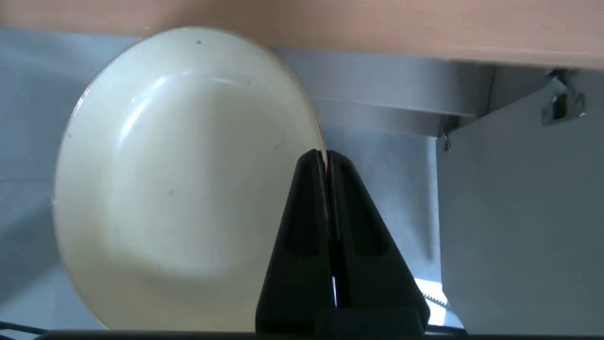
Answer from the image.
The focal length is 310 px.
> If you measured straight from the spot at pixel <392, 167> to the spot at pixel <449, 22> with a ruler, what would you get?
roughly 0.778 m
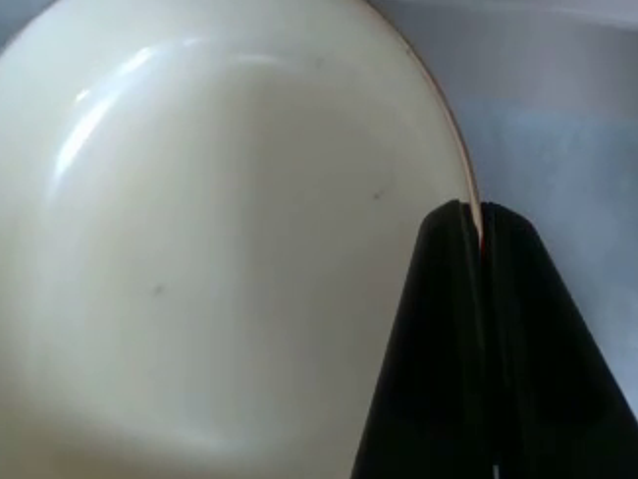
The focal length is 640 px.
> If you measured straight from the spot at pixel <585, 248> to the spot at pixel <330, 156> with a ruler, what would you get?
roughly 0.639 m
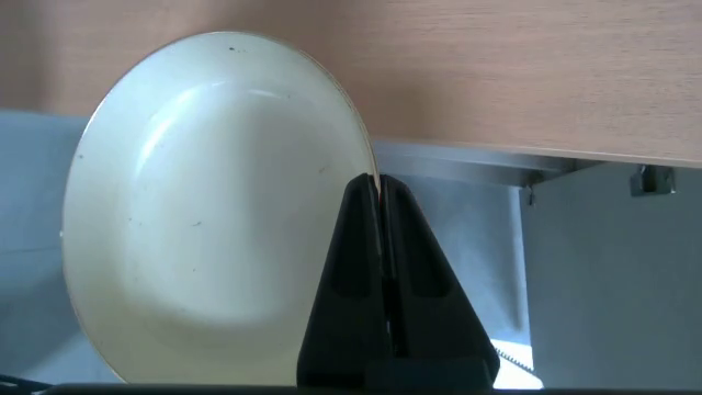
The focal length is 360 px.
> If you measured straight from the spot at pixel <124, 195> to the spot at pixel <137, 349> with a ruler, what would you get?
roughly 0.076 m
